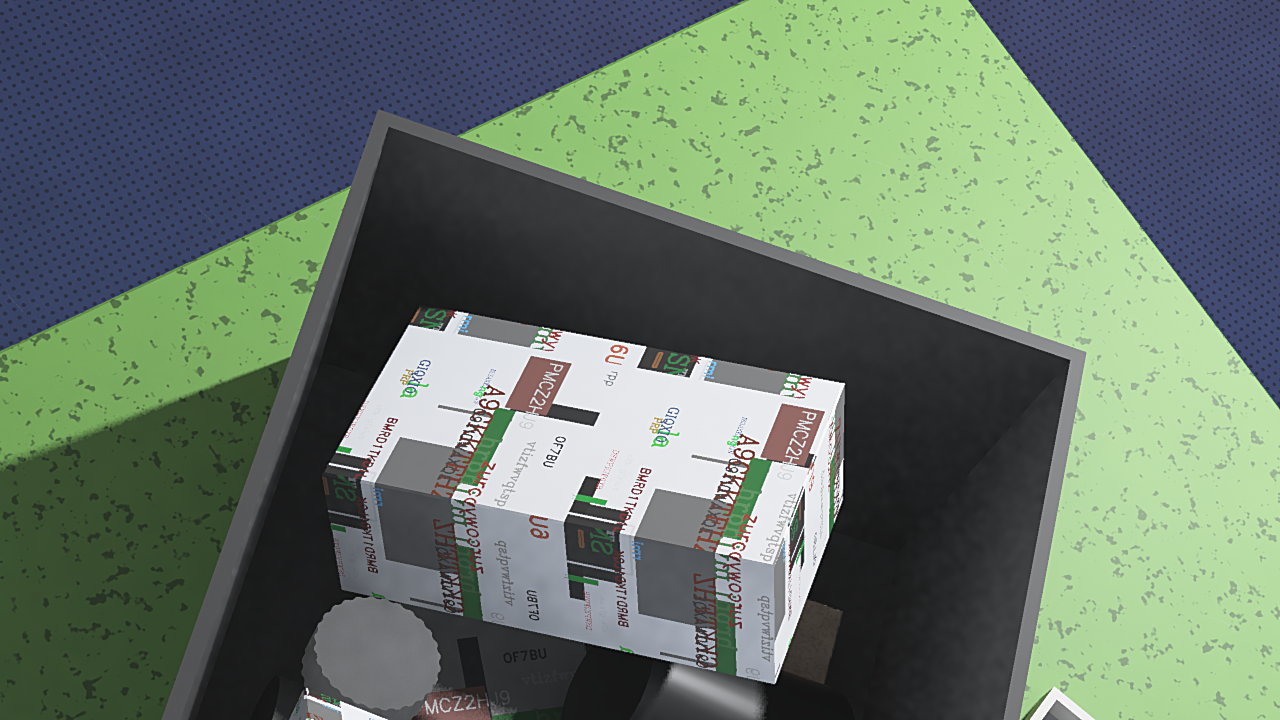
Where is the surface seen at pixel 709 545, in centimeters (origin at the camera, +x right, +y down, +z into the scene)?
(2.5, 6.7, 93.5)

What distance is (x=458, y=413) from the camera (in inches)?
39.07

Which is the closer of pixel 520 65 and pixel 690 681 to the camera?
pixel 690 681

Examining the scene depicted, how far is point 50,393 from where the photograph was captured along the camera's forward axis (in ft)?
3.815

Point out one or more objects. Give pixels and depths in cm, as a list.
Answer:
- box (590, 490): 95.9 cm

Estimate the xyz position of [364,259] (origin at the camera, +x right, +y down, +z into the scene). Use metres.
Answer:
(-0.118, -0.043, 1.104)

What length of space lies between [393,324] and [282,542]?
0.110 metres

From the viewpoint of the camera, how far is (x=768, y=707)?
1.074 metres

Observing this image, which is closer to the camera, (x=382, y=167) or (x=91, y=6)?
(x=382, y=167)

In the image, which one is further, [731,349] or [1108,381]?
[1108,381]

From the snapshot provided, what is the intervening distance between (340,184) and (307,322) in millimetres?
1240

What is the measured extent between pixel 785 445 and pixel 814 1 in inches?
17.52

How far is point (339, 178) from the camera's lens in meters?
2.191

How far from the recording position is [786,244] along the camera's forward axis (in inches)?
50.71

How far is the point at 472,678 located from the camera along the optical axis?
1.118 m

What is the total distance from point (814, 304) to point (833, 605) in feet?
0.694

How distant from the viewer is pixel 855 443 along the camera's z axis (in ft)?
3.742

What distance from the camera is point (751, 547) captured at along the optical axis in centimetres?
93.4
